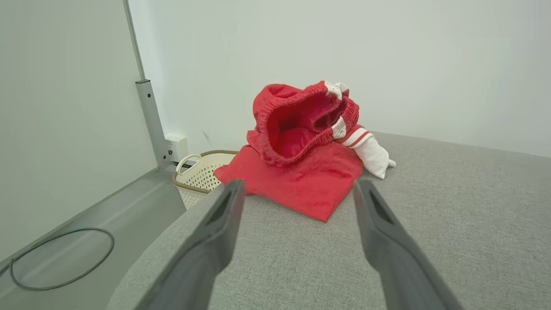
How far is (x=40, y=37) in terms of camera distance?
1.996ft

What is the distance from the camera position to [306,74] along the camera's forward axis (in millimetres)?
699

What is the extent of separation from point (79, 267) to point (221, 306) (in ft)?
2.293

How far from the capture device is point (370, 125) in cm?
67.1

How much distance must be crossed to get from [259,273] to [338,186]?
12.6 centimetres

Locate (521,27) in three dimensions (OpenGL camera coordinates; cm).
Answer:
(46.7, 24.5, -47.2)

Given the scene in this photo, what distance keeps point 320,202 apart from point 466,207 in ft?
0.512

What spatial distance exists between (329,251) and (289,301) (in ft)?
0.188

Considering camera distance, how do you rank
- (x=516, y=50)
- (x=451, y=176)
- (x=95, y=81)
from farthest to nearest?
(x=95, y=81), (x=516, y=50), (x=451, y=176)

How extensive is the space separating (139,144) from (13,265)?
1.433 ft

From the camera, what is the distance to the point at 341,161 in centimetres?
31.2

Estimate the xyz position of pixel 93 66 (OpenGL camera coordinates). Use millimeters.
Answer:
(-467, 226, -721)

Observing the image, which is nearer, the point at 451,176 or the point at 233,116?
the point at 451,176

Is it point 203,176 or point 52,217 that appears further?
point 203,176

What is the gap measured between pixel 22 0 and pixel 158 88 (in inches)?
15.80

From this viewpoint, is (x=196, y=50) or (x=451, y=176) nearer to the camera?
(x=451, y=176)

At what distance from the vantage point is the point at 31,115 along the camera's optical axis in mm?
619

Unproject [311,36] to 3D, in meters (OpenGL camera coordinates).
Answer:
(0.087, 0.288, -0.659)

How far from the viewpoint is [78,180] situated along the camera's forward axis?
731 millimetres

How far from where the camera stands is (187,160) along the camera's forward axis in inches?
36.96

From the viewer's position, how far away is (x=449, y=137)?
597mm

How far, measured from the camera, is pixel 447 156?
1.264 feet

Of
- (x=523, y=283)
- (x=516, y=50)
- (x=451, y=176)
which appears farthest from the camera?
(x=516, y=50)
